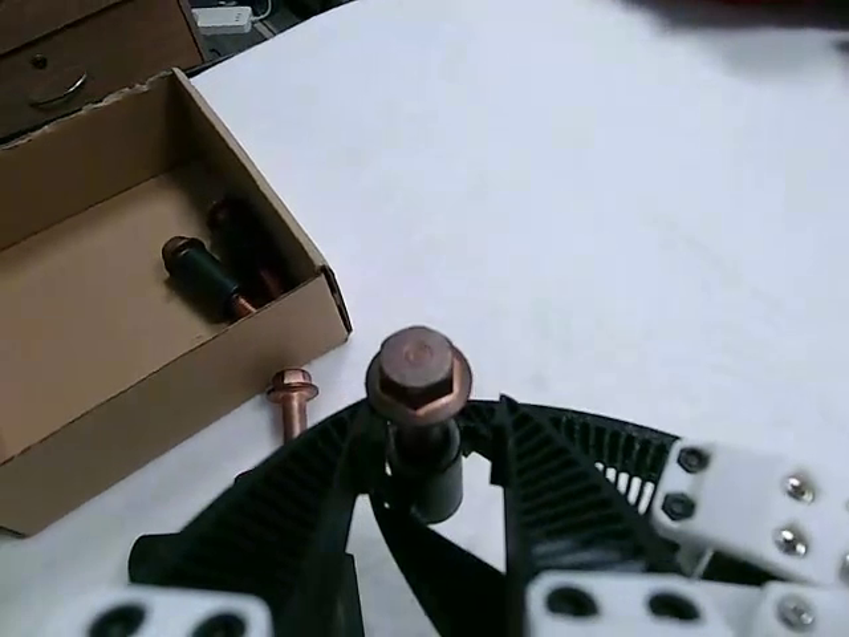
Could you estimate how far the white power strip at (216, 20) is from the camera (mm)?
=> 1791 mm, roughly.
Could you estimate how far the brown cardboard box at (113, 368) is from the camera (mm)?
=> 270 mm, roughly.
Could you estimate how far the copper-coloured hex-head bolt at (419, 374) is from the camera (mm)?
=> 107 mm, roughly.
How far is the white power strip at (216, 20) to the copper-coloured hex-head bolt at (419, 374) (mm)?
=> My estimate is 2006 mm.
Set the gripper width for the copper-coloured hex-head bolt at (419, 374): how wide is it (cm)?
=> Just about 1.9 cm.
